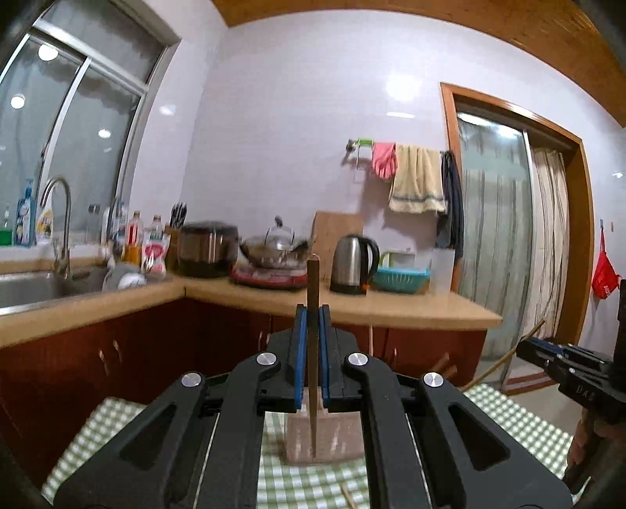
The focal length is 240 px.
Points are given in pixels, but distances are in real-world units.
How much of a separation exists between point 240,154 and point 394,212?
97.7 centimetres

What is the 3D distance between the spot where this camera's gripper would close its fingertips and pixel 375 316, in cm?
59.7

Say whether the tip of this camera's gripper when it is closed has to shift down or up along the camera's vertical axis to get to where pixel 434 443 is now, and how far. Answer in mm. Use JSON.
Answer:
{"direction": "down", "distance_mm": 17}

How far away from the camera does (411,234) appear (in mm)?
1206

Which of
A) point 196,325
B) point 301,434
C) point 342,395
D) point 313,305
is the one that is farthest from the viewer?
point 196,325

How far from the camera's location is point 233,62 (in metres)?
1.38

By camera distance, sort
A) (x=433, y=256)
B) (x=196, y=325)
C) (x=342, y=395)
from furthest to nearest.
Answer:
(x=433, y=256), (x=196, y=325), (x=342, y=395)

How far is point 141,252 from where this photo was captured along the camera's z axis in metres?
0.91

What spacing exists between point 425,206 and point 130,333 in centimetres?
131.2

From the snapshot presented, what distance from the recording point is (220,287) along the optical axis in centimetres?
84.5

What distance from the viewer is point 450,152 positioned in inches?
42.01

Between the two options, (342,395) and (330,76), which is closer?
(342,395)

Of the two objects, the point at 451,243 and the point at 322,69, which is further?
the point at 322,69

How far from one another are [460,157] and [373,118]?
21.88 inches

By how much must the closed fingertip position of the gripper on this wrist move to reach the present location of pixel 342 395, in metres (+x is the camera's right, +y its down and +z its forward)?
(0.009, 0.009, -0.066)

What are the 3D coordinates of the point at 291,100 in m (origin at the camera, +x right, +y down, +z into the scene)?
(-0.138, -0.960, 1.301)

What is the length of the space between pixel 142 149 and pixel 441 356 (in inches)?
67.89

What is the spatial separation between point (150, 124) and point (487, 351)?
272.2cm

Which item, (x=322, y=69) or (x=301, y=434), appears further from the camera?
(x=322, y=69)

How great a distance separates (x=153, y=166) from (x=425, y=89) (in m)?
1.76

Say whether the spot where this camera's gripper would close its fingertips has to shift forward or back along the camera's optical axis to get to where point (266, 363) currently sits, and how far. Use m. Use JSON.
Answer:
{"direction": "back", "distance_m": 0.056}

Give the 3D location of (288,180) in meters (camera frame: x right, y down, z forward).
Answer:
(-0.138, -0.405, 1.313)

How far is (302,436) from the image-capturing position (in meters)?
0.28

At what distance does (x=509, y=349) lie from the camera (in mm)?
1293

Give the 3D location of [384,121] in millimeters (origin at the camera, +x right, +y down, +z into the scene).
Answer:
(410, -762, 1213)

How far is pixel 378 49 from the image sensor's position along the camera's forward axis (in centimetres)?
119.9

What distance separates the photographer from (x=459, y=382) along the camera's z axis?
2.123 ft
